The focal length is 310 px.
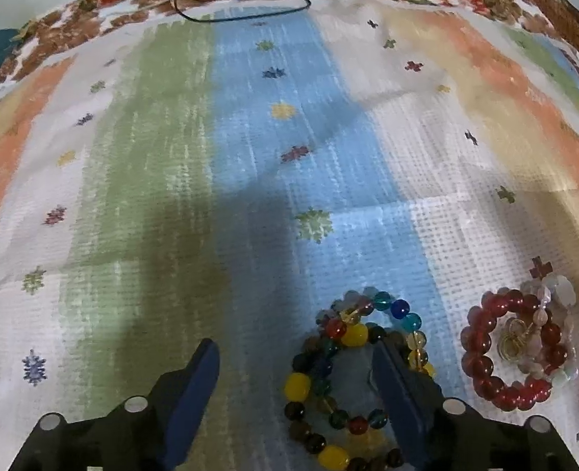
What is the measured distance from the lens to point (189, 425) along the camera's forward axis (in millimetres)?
75

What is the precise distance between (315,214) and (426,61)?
0.803 feet

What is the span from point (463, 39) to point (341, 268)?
0.422 metres

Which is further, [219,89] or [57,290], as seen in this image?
[219,89]

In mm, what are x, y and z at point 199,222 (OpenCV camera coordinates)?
(-53, -8, 182)

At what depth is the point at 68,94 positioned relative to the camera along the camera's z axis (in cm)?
28.1

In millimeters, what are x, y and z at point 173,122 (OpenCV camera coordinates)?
(-93, -93, 231)

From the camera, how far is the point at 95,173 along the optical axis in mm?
208

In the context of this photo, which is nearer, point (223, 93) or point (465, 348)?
point (465, 348)

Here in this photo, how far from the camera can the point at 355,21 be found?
1.079ft

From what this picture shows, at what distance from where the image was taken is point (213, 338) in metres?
0.147

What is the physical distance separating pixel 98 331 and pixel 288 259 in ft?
0.380

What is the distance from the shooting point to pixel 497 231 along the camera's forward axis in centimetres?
17.1

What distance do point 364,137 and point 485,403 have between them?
0.185 m

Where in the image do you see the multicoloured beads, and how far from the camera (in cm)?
[357,380], 13.5 cm

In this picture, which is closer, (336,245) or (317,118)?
(336,245)

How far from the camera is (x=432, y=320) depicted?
0.147m

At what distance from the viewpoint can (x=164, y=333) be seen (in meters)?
0.148
